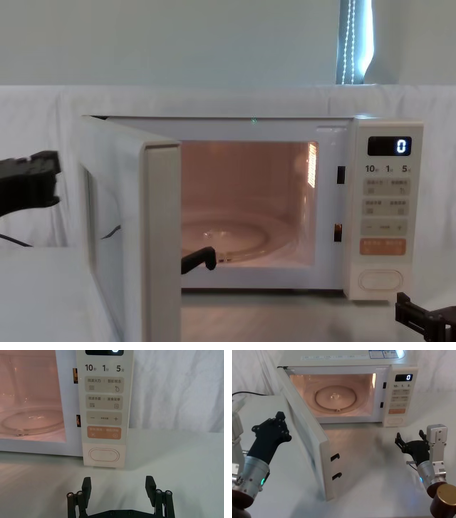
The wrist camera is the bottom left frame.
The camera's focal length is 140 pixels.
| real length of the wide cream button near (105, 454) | 2.3 inches |
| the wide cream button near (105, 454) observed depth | 10.2 inches |
